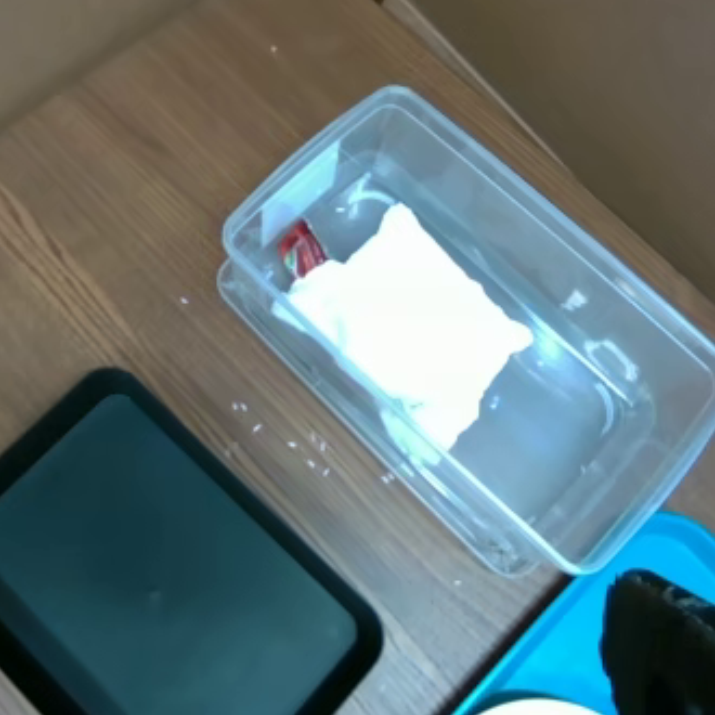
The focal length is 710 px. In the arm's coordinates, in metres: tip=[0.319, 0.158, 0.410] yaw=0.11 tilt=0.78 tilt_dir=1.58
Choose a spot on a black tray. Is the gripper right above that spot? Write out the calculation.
Black tray: at (165, 618)
Going straight down, the gripper lands at: (207, 585)
Error right in the image ≈ -0.028 m
Error up in the image ≈ -0.022 m
Image right, in the arm's axes = (cos(yaw), sin(yaw)) = (cos(0.11), sin(0.11)) = (0.994, 0.110)
Image up, in the arm's axes = (-sin(yaw), cos(yaw)) = (-0.110, 0.994)
Move = error right * image right + error up * image up = -0.028 * (0.994, 0.110) + (-0.022) * (-0.110, 0.994) = (-0.025, -0.025) m
Target = tip + move = (0.319, 0.158) + (-0.025, -0.025) = (0.294, 0.133) m
Distance to move = sqrt((-0.025)^2 + (-0.025)^2) = 0.035 m
Lined up (within 0.02 m)? 0.035 >= 0.02, so no
